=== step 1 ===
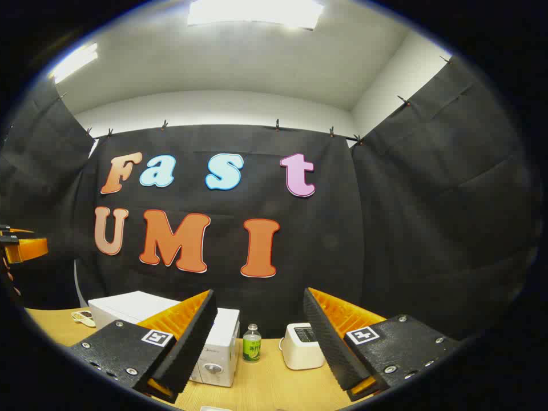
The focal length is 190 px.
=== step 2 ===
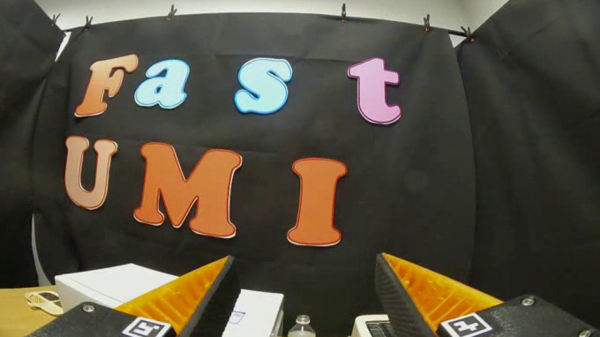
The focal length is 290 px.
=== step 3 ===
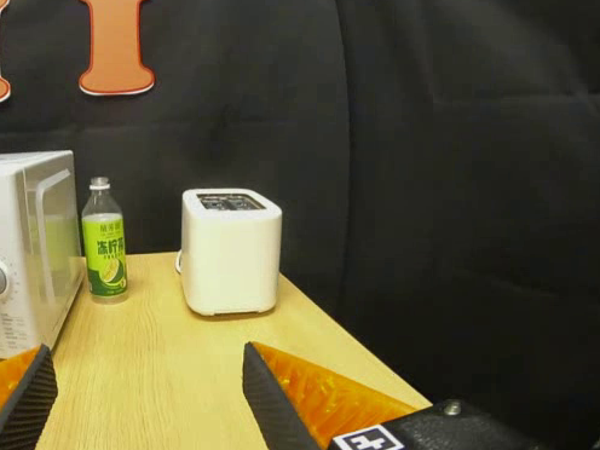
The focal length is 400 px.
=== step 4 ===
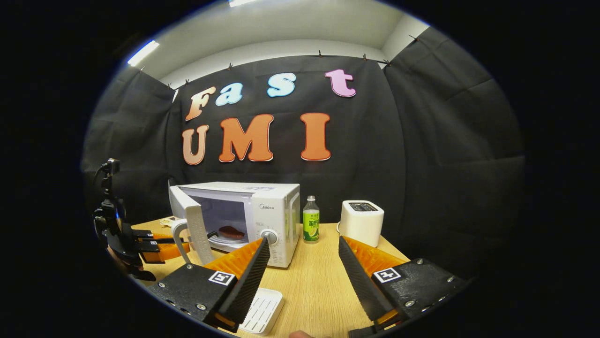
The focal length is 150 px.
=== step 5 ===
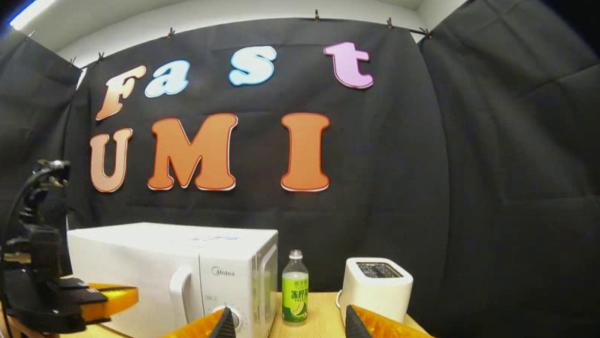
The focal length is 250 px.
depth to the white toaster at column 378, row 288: 376 millimeters
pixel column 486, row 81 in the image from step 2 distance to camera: 848 millimeters
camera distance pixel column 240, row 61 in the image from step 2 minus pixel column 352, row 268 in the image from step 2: 122 millimeters
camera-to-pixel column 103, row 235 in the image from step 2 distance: 791 millimeters
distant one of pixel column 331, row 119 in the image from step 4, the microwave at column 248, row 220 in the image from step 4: Pixel column 331, row 119 in the image from step 4
